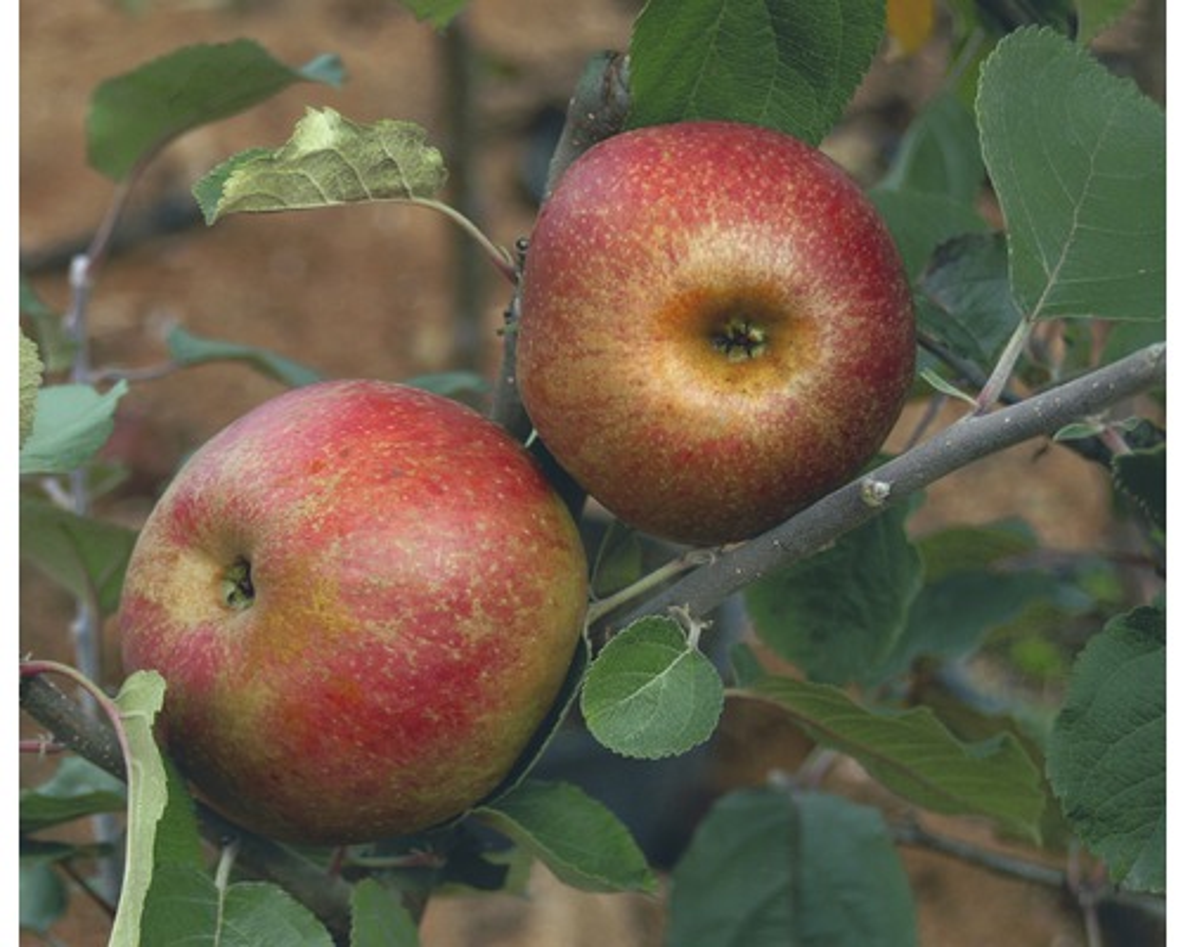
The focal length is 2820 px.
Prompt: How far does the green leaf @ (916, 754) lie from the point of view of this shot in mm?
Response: 523mm

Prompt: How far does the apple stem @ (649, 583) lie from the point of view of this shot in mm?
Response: 485mm

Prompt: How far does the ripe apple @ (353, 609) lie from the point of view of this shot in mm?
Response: 454mm

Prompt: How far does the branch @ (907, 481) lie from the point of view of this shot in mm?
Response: 445mm

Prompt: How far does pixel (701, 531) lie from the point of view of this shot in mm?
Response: 460mm

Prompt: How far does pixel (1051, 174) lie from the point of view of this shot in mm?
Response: 464mm

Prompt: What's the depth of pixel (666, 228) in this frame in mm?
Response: 448mm

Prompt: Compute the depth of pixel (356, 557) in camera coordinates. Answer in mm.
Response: 455mm

